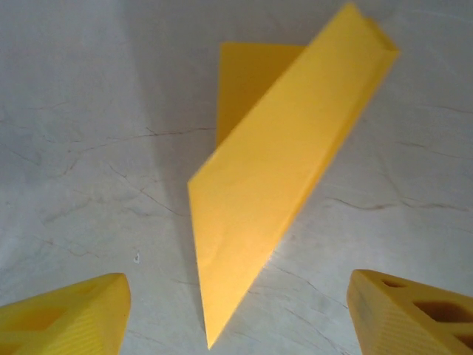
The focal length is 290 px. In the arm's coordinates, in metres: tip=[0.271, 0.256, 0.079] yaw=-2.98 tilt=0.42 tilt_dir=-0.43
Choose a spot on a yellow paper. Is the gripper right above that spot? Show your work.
Yellow paper: at (250, 188)
Where the gripper would land: (278, 222)
Gap right in the picture: about -0.011 m
Gap up in the picture: about 0.020 m
Picture right, in the arm's axes = (cos(yaw), sin(yaw)) = (cos(-2.98), sin(-2.98)) = (-0.987, -0.161)
Picture up, in the arm's axes = (-sin(yaw), cos(yaw)) = (0.161, -0.987)
Move = gap right * picture right + gap up * picture up = -0.011 * (-0.987, -0.161) + 0.020 * (0.161, -0.987) = (0.014, -0.018) m
Goal = tip + move = (0.271, 0.256) + (0.014, -0.018) = (0.285, 0.238) m
Length of the move = sqrt(0.014^2 + (-0.018)^2) = 0.023 m
Lined up (within 0.02 m)? 0.023 >= 0.02, so no
